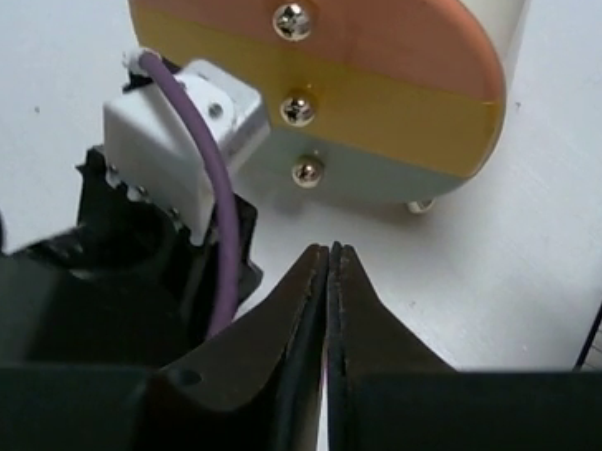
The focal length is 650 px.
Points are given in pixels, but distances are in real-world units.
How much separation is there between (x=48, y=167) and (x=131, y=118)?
1.009ft

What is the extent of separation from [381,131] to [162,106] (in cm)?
16.1

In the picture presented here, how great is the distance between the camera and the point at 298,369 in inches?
3.26

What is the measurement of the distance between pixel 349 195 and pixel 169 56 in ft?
0.538

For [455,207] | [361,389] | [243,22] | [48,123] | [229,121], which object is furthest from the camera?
[48,123]

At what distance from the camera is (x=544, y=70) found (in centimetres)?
55.2

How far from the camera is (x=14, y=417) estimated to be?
0.034 m

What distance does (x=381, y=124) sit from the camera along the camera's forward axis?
1.244 ft

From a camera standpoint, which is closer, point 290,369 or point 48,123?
point 290,369

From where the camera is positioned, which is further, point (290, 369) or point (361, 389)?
point (290, 369)

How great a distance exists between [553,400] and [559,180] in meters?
0.513

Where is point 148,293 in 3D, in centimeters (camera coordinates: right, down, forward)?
(-4.9, 2.2, 21.5)

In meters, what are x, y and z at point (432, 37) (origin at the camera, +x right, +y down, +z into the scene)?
(0.063, -0.090, 0.302)

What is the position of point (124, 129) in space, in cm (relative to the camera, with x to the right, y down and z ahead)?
(-7.1, -3.9, 27.0)

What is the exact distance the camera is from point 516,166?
513mm

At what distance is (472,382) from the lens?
33mm

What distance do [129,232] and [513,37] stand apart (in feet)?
0.740

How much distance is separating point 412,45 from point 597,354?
0.269 meters

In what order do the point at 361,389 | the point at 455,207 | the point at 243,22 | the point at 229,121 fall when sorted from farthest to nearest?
the point at 455,207 → the point at 243,22 → the point at 229,121 → the point at 361,389

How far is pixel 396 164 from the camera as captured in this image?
41.4 centimetres

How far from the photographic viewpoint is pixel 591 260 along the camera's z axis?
47.5cm

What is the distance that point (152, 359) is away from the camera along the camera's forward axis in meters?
0.215

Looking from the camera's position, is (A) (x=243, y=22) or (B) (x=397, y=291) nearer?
(A) (x=243, y=22)
